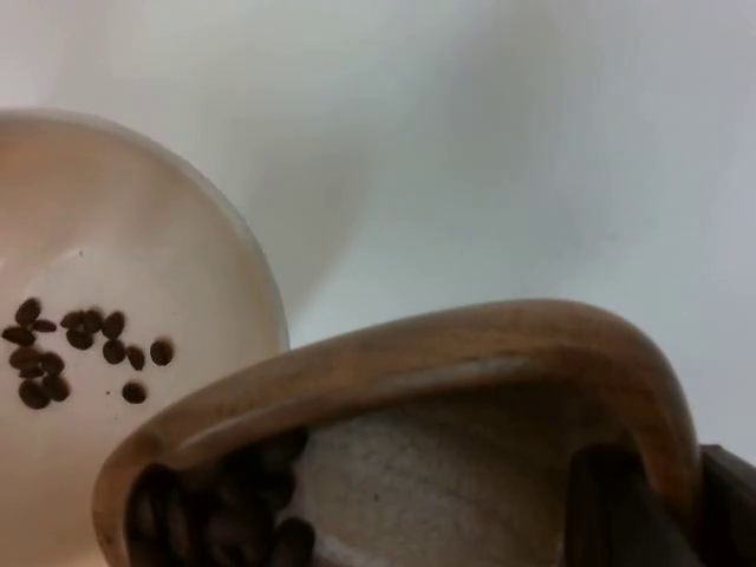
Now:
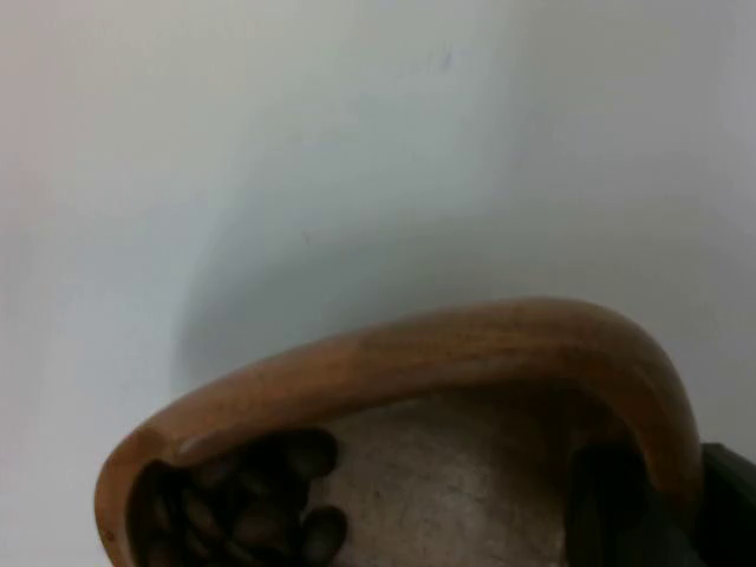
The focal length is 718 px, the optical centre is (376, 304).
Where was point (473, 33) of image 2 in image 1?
[637, 232]
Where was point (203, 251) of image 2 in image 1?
[487, 277]
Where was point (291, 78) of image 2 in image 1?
[554, 219]
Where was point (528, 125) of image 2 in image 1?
[646, 278]
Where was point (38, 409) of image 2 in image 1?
[385, 318]
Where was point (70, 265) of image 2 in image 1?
[426, 260]
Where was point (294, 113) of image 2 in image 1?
[550, 234]
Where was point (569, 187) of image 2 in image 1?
[653, 311]
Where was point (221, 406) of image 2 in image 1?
moved
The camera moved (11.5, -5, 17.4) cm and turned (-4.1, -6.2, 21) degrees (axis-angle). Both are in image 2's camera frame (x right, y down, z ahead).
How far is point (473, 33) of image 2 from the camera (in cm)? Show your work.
Same point in image 1: (637, 232)
Lens distortion: small
Without the rotation = (637, 232) rotated by (4.1, 6.2, -21) degrees = (676, 67)
Shift in x = 676 − 473 = 203 px
Pixels from centre = 676 − 376 = 300 px
Depth = (focal length × move right − pixels from centre × move ahead) / shift = (718 × 11.5 − 300 × 17.4) / 203 = (8257 − 5220) / 203 = 3037 / 203 = 15.0 cm
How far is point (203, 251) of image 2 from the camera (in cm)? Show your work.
Same point in image 1: (487, 277)
Lens distortion: small
Without the rotation = (487, 277) rotated by (4.1, 6.2, -21) degrees = (540, 172)
Shift in x = 540 − 203 = 337 px
Pixels from centre = 540 − 376 = 164 px
Depth = (focal length × move right − pixels from centre × move ahead) / shift = (718 × 11.5 − 164 × 17.4) / 337 = (8257 − 2853.6) / 337 = 5403.4 / 337 = 16.0 cm
